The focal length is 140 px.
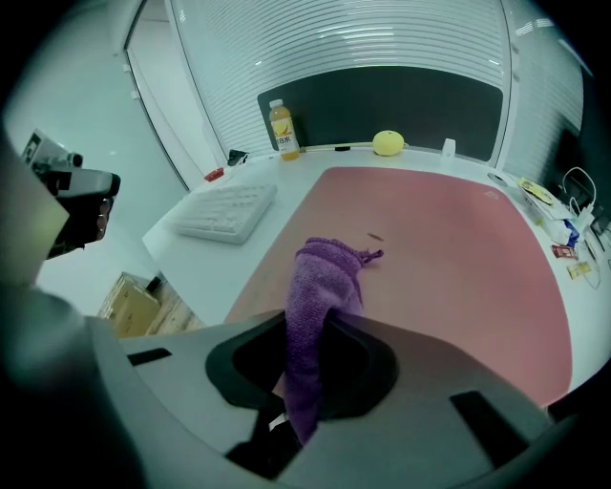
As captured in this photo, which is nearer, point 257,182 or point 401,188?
point 401,188

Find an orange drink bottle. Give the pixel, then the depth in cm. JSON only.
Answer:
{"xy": [281, 128], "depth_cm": 37.4}

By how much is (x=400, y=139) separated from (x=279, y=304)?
0.452 metres

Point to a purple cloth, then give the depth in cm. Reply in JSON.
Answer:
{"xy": [319, 286], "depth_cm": 9.3}

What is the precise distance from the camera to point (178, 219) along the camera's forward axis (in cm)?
28.6

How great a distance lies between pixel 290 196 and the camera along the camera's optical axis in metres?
0.273

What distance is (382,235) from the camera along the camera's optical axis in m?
0.162

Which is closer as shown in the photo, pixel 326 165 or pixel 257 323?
pixel 257 323

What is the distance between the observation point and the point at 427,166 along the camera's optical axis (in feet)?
0.877

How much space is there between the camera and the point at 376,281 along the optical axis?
128mm

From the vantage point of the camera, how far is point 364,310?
0.113m

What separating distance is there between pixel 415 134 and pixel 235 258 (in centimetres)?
55.7

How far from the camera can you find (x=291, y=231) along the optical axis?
201 mm

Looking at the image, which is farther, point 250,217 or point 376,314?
point 250,217

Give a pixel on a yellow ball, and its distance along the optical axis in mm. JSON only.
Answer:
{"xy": [387, 143], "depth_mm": 305}

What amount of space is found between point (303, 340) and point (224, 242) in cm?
20.3

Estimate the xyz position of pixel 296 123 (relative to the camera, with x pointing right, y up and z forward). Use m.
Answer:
(-0.033, 0.423, 0.431)

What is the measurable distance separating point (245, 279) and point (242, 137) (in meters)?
0.709

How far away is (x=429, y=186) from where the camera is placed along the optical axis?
0.689 feet

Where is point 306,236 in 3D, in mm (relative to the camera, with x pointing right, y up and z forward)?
(2, 8, 188)
